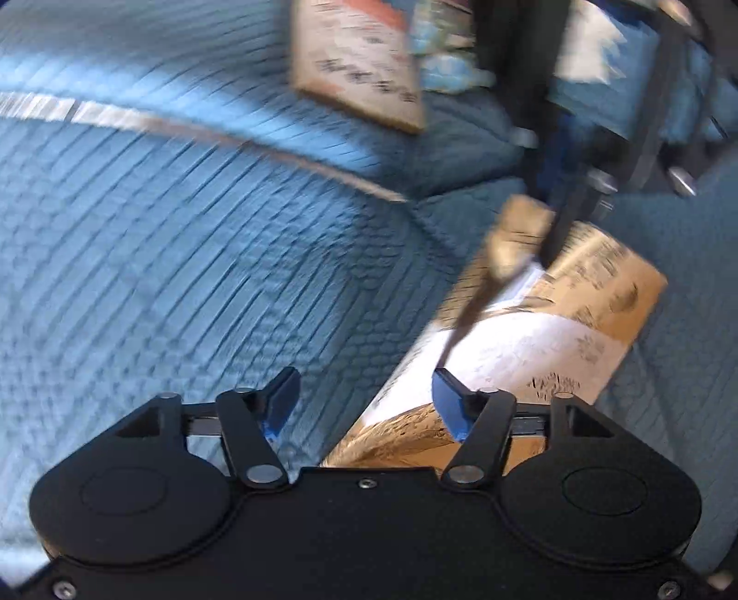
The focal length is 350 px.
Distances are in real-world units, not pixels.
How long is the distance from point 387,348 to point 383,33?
324 millimetres

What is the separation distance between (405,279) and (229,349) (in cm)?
17.8

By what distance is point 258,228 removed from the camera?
0.219m

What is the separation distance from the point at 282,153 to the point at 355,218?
0.288 ft

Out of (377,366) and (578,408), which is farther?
(377,366)

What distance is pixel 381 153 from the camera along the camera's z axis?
11.84 inches

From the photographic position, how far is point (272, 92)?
212mm

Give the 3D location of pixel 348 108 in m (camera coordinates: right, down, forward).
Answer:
(-0.014, -0.151, 0.258)

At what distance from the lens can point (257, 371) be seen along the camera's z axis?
22.5 centimetres

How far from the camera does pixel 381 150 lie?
299mm

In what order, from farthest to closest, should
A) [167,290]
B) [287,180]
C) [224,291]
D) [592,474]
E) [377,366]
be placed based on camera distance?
[377,366] → [287,180] → [224,291] → [167,290] → [592,474]

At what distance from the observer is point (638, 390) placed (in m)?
0.216

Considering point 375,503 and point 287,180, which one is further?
point 287,180

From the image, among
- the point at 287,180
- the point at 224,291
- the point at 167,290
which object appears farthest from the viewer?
the point at 287,180

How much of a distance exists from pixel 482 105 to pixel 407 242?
15.9cm

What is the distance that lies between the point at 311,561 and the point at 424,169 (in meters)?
0.339

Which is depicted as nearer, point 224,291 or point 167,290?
point 167,290

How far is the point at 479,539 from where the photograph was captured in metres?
0.042

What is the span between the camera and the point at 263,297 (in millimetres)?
226

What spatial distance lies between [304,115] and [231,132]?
65mm

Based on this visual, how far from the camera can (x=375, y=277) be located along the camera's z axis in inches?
12.14

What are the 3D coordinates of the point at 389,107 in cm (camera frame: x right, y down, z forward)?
(2.2, -16.9, 28.7)

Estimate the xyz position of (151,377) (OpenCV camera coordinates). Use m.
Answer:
(-0.122, 0.049, 0.166)
